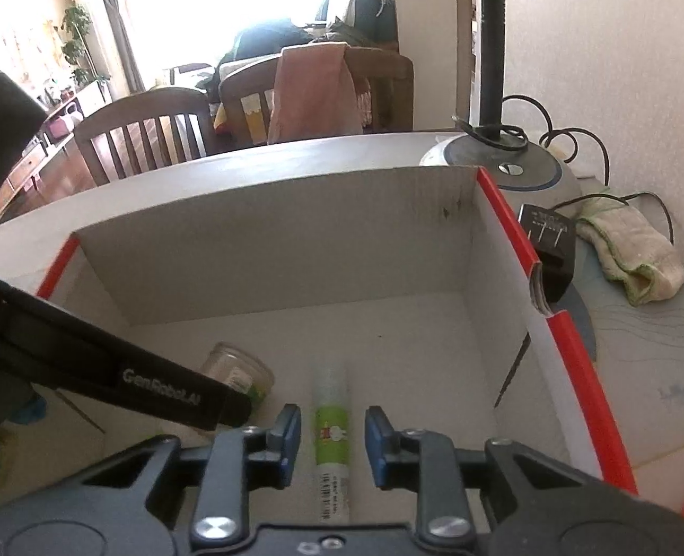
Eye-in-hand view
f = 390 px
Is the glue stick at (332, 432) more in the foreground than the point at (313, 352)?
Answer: Yep.
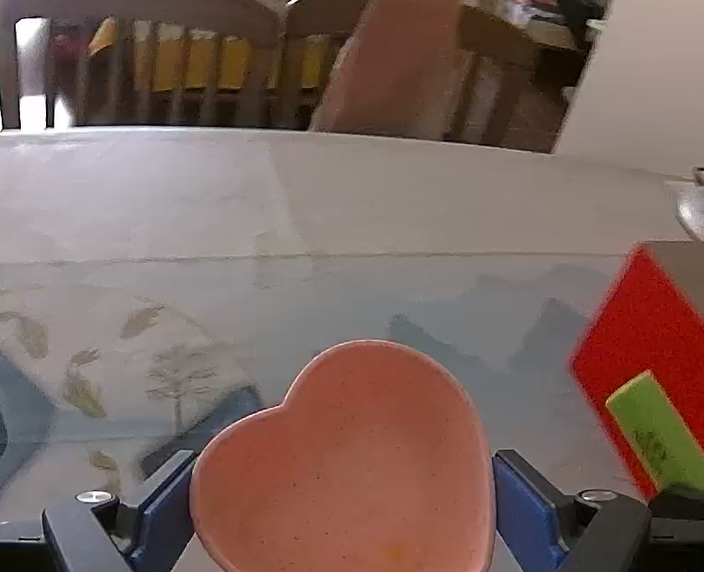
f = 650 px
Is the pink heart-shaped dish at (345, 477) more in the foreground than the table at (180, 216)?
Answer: Yep.
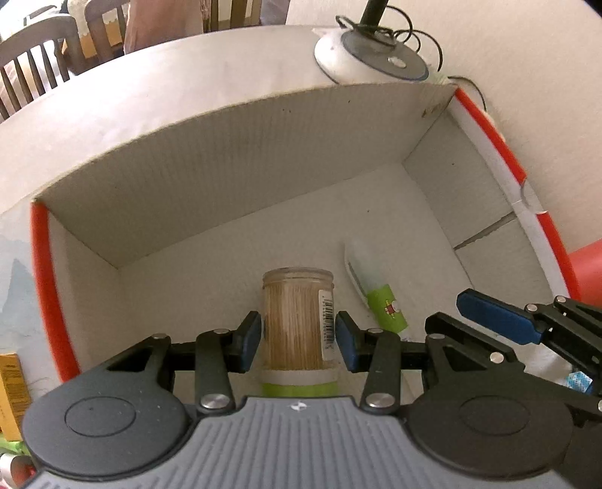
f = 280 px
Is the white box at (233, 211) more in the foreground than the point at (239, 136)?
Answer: Nope.
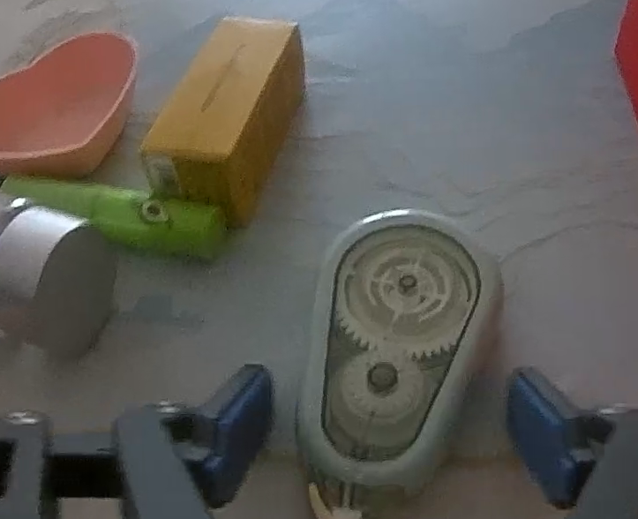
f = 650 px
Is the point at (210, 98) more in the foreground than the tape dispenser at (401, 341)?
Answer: Nope.
